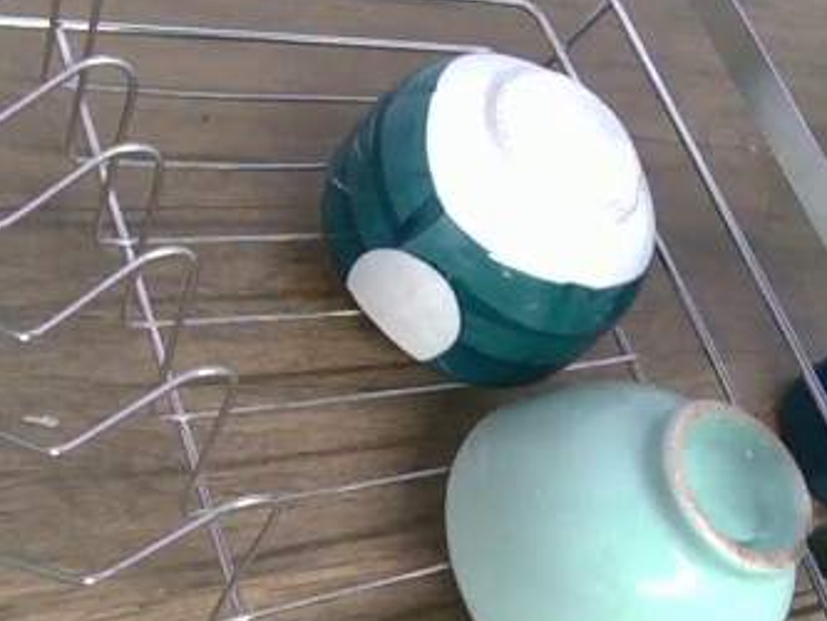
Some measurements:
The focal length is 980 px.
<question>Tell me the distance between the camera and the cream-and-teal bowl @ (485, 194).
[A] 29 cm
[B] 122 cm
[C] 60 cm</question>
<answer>A</answer>
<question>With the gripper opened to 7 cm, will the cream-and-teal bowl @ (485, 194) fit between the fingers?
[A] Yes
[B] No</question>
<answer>B</answer>
